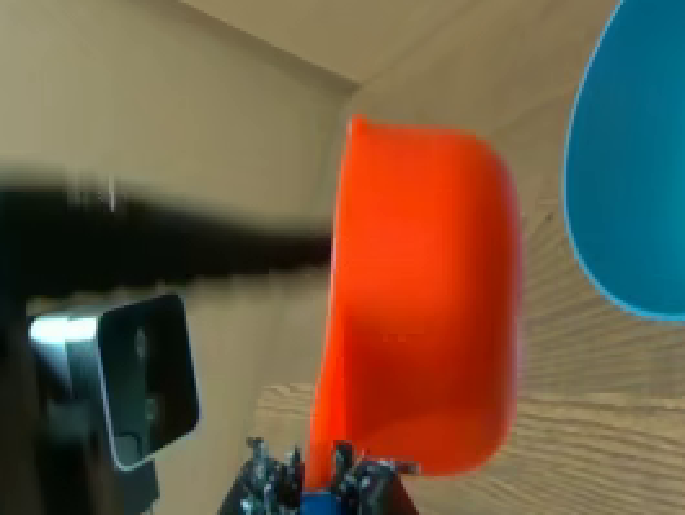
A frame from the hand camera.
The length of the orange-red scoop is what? roughly 5 cm
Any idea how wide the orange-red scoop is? roughly 3 cm
